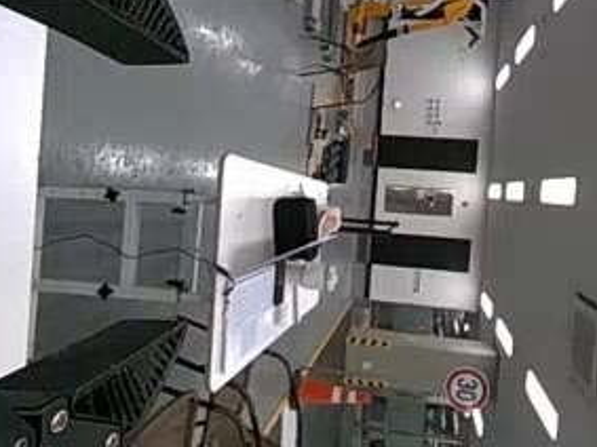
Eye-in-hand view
the red-rimmed round sign at column 467, row 389 → the orange cone at column 319, row 393 length: 1.49 m
the red-rimmed round sign width, estimated: 0.42 m
